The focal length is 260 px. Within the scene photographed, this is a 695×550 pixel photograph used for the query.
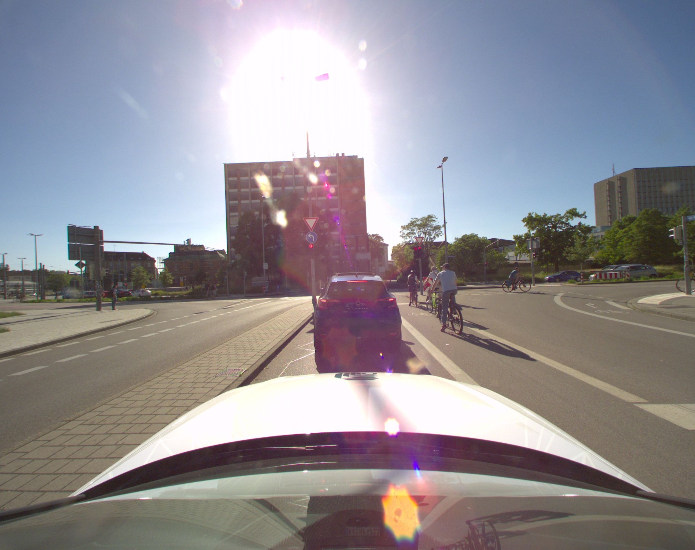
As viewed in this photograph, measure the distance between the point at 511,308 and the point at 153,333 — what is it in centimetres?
1316

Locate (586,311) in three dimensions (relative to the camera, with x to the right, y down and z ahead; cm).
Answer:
(857, 138, 951)

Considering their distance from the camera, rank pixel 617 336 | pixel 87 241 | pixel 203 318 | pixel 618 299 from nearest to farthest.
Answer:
pixel 617 336
pixel 203 318
pixel 618 299
pixel 87 241

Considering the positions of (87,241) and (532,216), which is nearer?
(87,241)

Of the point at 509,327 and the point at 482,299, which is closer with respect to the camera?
the point at 509,327

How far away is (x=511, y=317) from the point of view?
8.79 meters

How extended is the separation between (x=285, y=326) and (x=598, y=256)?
72.6 m

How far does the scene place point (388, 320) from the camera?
4970mm

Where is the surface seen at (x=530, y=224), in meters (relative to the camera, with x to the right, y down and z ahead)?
(32.39, -8.72, 47.35)

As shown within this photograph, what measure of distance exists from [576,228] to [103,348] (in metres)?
58.6

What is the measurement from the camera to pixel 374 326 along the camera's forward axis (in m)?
4.99

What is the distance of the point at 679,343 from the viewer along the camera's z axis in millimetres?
5326

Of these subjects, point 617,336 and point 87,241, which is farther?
point 87,241

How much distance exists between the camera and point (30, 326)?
39.7ft

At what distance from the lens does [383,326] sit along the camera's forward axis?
491 centimetres

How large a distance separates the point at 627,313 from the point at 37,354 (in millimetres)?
17431

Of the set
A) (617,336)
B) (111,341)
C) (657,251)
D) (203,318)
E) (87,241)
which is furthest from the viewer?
(657,251)

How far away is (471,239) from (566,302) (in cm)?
3427

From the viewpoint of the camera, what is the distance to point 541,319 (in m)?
8.39

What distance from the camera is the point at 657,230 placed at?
148 feet

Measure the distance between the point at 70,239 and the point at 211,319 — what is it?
1650 centimetres

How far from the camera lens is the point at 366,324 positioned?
5054 millimetres

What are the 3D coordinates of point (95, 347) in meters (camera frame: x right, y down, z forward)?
(-6.54, 1.85, 6.63)
